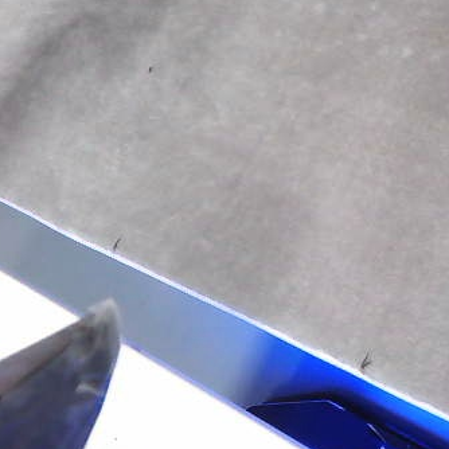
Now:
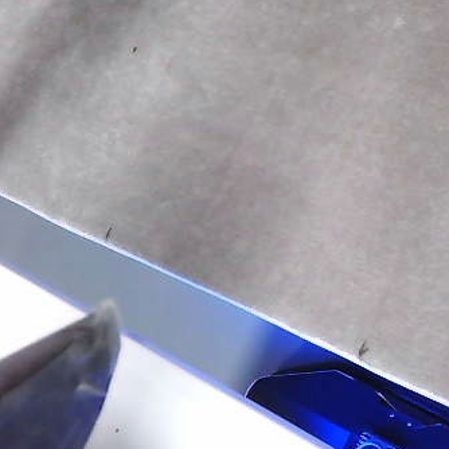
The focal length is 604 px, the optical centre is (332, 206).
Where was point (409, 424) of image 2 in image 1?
out of view
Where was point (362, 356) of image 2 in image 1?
[364, 369]
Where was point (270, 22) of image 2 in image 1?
[284, 47]
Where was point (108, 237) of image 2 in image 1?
[116, 248]
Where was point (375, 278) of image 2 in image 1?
[379, 294]
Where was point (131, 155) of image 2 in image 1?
[142, 169]
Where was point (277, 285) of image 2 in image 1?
[282, 298]
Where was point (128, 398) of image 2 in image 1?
[129, 407]
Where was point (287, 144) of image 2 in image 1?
[296, 163]
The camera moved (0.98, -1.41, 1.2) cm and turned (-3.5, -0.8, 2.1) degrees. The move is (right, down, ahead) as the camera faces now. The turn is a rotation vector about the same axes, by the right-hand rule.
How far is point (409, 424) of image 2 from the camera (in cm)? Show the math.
Same point in image 1: out of view, so can't triangulate
Depth by eye: about 96.8 cm
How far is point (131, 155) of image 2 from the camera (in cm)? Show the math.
Same point in image 1: (142, 169)
Lens distortion: small
Corrected for the turn = (142, 169) rotated by (3.5, 0.8, -2.1) degrees = (148, 139)
Parallax in x = 148 - 131 = 17 px
Pixels from centre = 148 - 332 = -184 px
Depth = (focal length * move right - pixels from centre * move ahead) / parallax = (604 * 0.98 - (-184) * 1.2) / 17 = (591.92 - (-220.8)) / 17 = 812.72 / 17 = 47.8 cm
